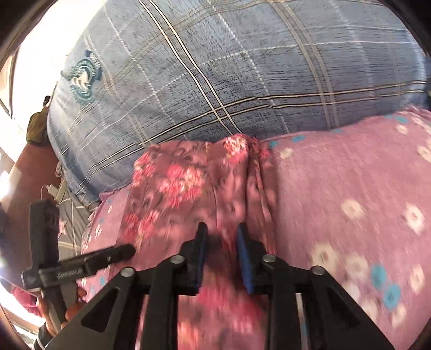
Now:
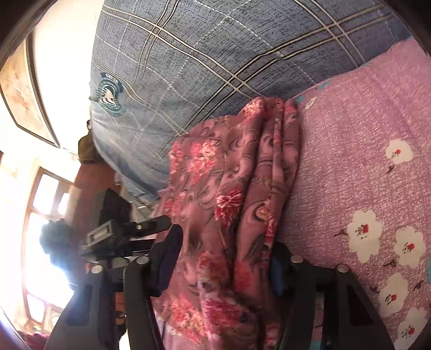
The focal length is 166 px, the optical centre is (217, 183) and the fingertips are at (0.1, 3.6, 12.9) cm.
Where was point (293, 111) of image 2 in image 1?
[270, 156]
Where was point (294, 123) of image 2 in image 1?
[272, 169]
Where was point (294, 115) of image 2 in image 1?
[271, 161]
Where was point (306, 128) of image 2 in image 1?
[280, 175]
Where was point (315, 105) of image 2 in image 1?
[291, 157]
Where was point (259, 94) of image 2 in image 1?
[237, 130]
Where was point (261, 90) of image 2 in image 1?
[241, 126]
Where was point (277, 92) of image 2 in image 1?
[253, 131]
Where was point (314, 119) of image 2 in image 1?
[289, 169]
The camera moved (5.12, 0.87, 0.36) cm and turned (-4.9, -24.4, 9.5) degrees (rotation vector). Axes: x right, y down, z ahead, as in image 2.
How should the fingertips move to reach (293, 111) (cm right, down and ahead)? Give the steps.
Same point in image 1: (270, 156)
Lens distortion: too large to triangulate
Estimated depth: about 13.3 cm
Right of the camera: about 7.1 cm
Down from the camera: about -6.8 cm
From the fingertips = (right, down, depth) - fingertips = (7.1, -6.8, 13.3) - (0.1, 3.6, 12.9) = (7.0, -10.4, 0.4) cm
Between the fingers? no
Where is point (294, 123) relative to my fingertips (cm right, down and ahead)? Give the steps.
Same point in image 1: (272, 169)
Lens distortion: too large to triangulate
Estimated depth: about 12.4 cm
Right of the camera: about 6.5 cm
Down from the camera: about -5.2 cm
From the fingertips = (right, down, depth) - fingertips = (6.5, -5.2, 12.4) - (0.1, 3.6, 12.9) = (6.4, -8.8, -0.5) cm
Between the fingers? no
